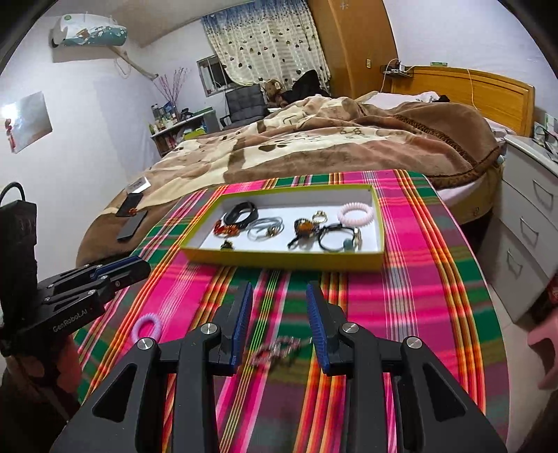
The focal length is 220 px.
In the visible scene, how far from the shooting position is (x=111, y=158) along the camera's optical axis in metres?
1.46

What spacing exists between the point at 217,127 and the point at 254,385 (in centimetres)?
263.6

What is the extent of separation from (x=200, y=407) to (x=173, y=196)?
2.655ft

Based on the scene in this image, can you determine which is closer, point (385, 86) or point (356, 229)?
point (356, 229)

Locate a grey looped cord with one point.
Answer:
(265, 227)

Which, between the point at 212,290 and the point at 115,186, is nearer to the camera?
the point at 212,290

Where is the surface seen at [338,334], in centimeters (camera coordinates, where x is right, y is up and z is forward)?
(2.4, -3.9, 7.5)

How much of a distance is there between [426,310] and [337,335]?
6.54 inches

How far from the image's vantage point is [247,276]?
270mm

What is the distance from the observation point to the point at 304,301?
0.22 m

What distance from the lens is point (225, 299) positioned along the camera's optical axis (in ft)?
0.81

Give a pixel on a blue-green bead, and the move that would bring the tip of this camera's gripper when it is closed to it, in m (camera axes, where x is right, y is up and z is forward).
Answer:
(348,244), offset (0.087, 0.023, 0.129)

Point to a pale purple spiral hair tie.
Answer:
(148,328)

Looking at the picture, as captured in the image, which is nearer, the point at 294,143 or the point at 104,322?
the point at 104,322

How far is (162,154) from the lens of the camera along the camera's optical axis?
2256mm

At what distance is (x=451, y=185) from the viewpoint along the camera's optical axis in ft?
1.57

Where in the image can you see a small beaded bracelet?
[276, 350]

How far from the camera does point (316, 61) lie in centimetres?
191.2

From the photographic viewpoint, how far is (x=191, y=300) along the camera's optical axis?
0.842 ft

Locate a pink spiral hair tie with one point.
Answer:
(356, 213)

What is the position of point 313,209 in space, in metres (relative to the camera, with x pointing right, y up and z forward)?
(0.060, 0.041, 0.353)

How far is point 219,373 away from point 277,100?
2629 mm
